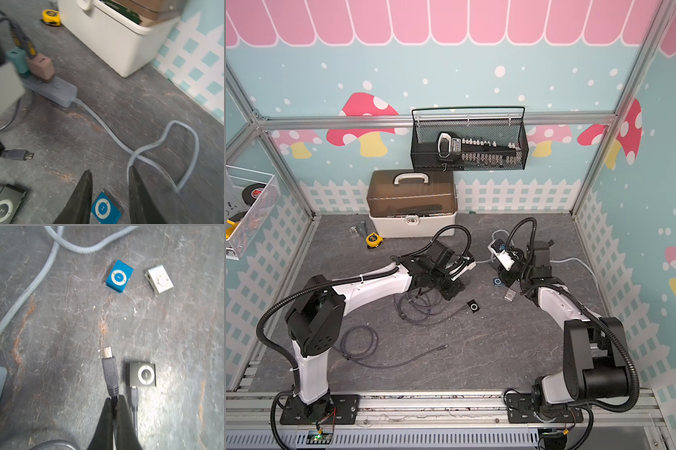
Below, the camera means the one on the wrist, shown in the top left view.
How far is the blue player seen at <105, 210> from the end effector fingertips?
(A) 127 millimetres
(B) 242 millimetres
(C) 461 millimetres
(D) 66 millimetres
A
